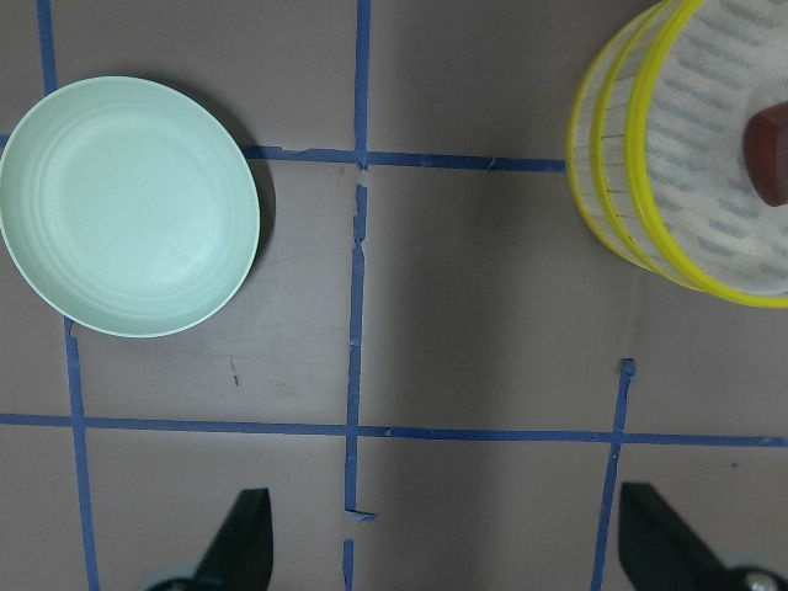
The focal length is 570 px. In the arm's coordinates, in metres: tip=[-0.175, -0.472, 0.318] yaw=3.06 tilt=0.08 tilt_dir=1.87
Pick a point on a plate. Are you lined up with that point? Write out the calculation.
Plate: pixel (129, 209)
Going straight down, the gripper lands at: (402, 292)
Offset right in the image ≈ -0.218 m
Offset up in the image ≈ 0.075 m
Image right, in the arm's axes = (cos(yaw), sin(yaw)) = (cos(3.06), sin(3.06)) = (-0.997, 0.082)
Image up, in the arm's axes = (-sin(yaw), cos(yaw)) = (-0.082, -0.997)
Move = offset right · image right + offset up · image up = -0.218 · (-0.997, 0.082) + 0.075 · (-0.082, -0.997) = (0.211, -0.093) m
Target = tip + move = (-0.175, -0.472) + (0.211, -0.093) = (0.036, -0.565) m
Distance to move = √(0.211² + (-0.093)²) = 0.231 m
Lined up (within 0.02 m)? 0.231 ≥ 0.02, so no
